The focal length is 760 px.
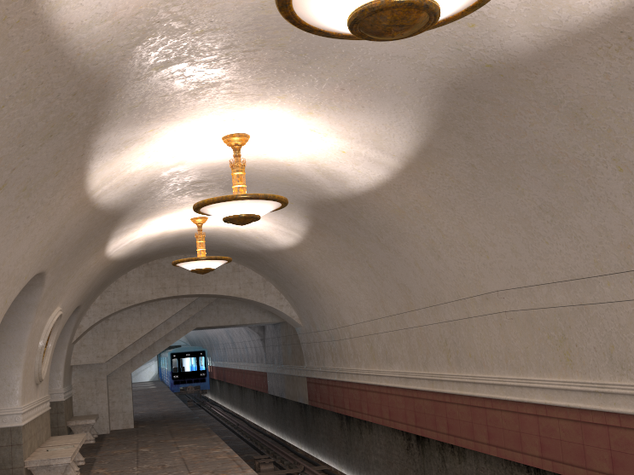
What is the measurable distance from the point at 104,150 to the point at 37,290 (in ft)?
11.5

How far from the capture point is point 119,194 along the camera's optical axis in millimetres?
8764

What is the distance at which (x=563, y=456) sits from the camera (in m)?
7.46

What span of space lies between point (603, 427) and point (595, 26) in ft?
12.3

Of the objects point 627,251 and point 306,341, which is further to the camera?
point 306,341

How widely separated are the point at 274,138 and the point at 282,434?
15.8 m

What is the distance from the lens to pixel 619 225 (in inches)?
235

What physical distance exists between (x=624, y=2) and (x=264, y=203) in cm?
413

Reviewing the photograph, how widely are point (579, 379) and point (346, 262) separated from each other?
17.9 ft

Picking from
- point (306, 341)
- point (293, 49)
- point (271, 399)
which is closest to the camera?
point (293, 49)

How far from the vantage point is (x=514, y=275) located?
777 cm

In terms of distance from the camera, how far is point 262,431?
2429 cm

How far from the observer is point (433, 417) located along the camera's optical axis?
34.9 ft

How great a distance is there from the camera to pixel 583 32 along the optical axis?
15.7 ft

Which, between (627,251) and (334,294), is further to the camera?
(334,294)

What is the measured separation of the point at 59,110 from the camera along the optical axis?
200 inches

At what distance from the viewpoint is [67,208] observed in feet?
24.9

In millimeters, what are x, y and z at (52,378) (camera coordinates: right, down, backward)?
(-5578, 2969, -15647)

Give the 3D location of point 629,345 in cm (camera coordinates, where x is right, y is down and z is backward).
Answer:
(258, 90, -637)

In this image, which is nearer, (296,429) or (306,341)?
(306,341)

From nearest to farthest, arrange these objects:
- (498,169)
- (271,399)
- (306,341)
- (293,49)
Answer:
(293,49)
(498,169)
(306,341)
(271,399)

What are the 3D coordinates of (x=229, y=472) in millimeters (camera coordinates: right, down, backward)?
(-1272, 3409, -10810)

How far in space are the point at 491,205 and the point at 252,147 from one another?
276cm
